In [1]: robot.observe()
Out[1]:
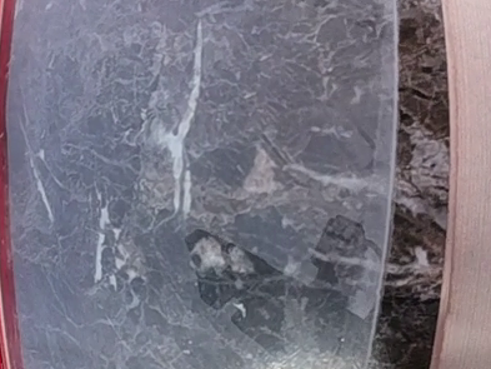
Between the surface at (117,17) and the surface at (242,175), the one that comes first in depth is the surface at (242,175).
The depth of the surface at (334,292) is 115 millimeters.
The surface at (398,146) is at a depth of 103 millimeters.
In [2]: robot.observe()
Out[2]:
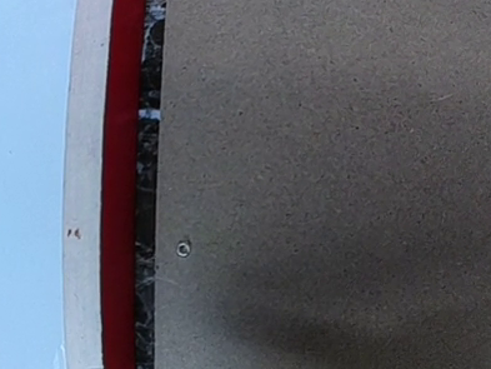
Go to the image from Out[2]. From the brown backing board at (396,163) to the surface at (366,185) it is 11 millimeters.
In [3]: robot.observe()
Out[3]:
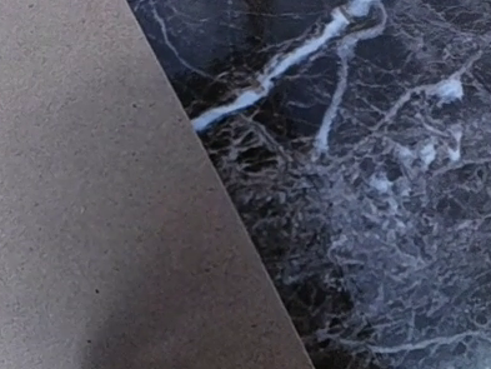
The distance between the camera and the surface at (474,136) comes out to 104 millimeters.
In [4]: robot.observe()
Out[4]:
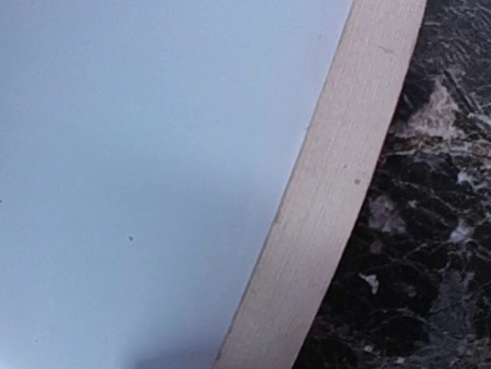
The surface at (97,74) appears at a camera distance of 117 millimeters.
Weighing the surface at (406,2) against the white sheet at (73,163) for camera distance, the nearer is the surface at (406,2).
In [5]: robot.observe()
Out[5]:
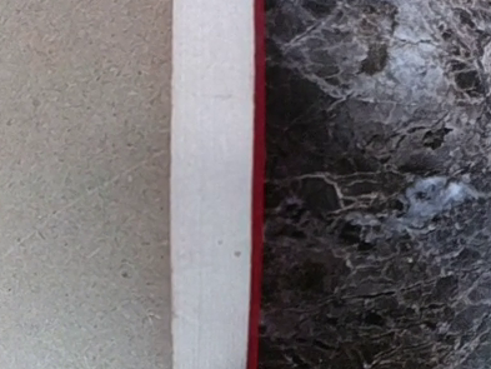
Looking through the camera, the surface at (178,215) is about 78 millimeters away.
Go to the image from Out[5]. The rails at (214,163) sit 77 millimeters from the camera.
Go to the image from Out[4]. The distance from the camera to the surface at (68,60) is 120 millimeters.
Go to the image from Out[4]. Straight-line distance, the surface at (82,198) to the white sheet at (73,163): 11 millimeters.
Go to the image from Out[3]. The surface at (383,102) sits 104 millimeters from the camera.
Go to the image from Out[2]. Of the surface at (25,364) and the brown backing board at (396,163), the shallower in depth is the brown backing board at (396,163).
